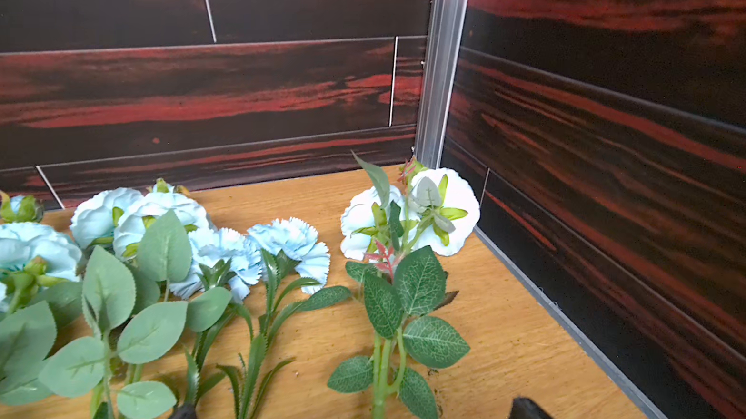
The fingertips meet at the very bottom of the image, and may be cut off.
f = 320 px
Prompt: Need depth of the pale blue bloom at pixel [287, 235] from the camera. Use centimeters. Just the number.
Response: 25.1

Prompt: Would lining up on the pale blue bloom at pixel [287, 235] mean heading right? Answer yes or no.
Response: No.

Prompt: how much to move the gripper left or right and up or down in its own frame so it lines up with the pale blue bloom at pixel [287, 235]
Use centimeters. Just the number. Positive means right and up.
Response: (-5.0, -2.4)

